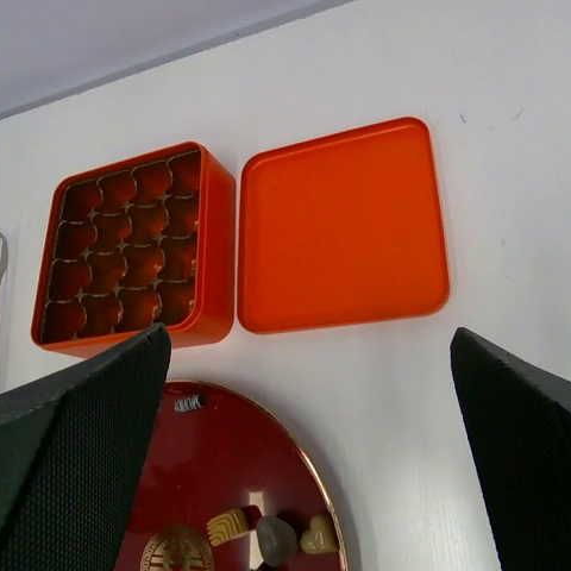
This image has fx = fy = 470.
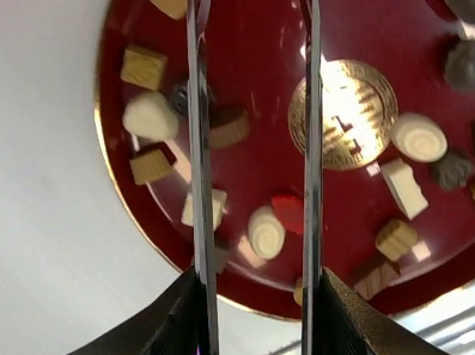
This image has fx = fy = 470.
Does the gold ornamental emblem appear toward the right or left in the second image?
right
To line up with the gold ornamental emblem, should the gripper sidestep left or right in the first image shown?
left
